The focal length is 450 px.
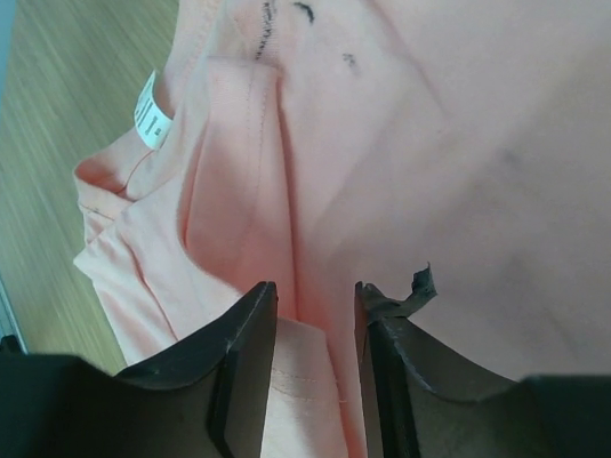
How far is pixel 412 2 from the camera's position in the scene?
5.59 inches

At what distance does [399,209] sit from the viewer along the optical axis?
5.96 inches

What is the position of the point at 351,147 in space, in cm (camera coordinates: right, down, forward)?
(1.7, -2.9, 16.2)

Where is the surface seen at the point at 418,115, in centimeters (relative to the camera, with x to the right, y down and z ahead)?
(3.7, -3.6, 14.4)

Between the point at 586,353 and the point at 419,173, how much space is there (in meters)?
0.071

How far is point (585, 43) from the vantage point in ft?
0.364

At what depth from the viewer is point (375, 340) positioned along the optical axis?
103mm

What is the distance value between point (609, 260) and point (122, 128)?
0.874ft

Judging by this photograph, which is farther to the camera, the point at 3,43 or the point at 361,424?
the point at 3,43

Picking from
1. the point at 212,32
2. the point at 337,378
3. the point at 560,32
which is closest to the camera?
the point at 560,32

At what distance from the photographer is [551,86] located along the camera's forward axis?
117 millimetres

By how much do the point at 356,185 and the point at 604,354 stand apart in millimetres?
92

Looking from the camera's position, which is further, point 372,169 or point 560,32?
point 372,169

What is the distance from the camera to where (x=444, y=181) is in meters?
0.139

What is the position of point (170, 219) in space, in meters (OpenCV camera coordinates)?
(-0.073, -0.005, 0.245)

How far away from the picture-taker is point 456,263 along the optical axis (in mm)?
139

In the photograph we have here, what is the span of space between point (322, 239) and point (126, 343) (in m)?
0.176

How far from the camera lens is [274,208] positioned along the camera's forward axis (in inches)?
7.23

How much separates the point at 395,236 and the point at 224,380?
0.093 metres

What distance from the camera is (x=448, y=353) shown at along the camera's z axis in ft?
0.284

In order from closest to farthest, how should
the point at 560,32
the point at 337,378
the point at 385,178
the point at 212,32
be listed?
the point at 560,32 < the point at 385,178 < the point at 337,378 < the point at 212,32

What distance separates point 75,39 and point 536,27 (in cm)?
30.6

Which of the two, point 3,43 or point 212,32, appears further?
point 3,43
